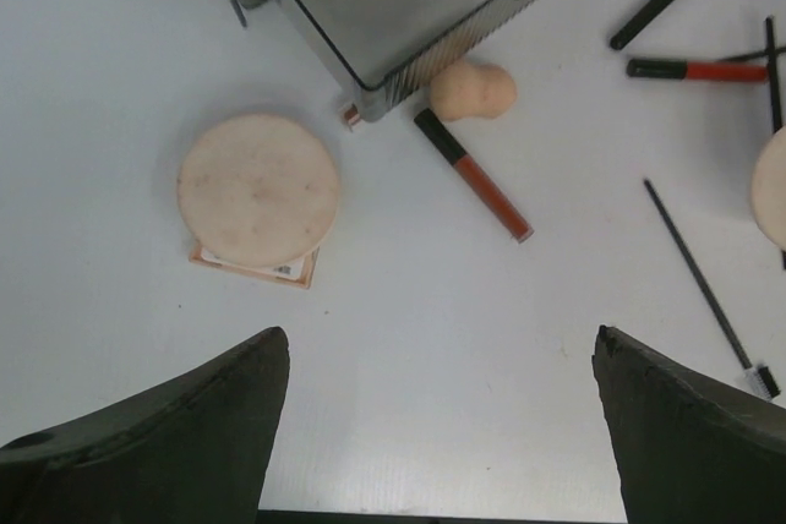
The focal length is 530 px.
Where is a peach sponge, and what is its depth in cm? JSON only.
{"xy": [470, 91], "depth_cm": 31.2}
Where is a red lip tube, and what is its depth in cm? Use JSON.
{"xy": [475, 179], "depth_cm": 33.3}
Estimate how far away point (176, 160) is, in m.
0.32
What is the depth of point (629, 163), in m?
0.36
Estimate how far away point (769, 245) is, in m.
0.37
